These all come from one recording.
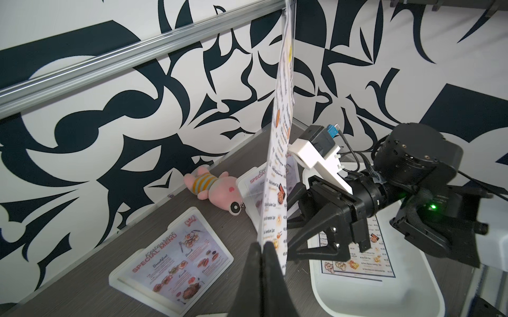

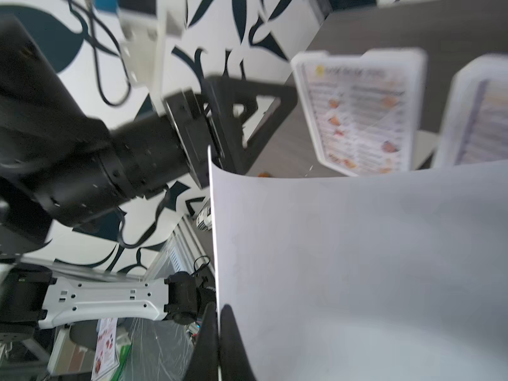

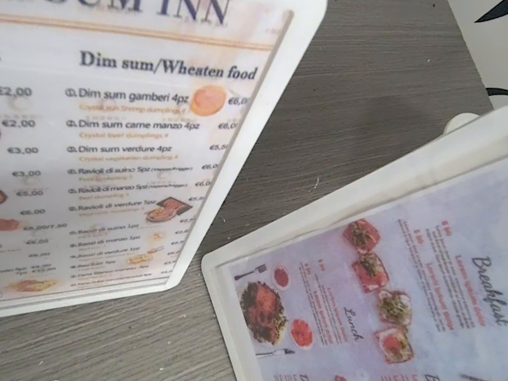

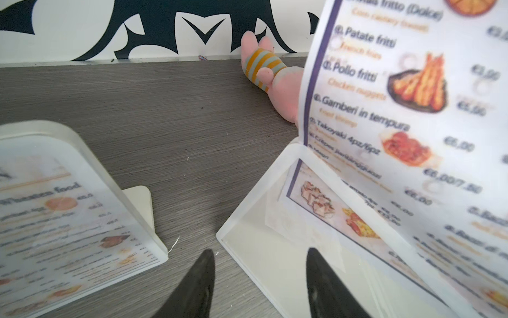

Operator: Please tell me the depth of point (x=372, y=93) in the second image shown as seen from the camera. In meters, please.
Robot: 0.267
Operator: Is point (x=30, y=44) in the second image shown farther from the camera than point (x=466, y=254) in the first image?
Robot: nope
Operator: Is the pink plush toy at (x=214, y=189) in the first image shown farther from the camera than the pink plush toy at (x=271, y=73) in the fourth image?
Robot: yep
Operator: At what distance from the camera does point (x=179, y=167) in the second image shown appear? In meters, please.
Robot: 0.163
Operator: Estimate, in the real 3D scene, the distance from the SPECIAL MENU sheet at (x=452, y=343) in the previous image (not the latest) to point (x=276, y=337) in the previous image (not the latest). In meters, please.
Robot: 0.103
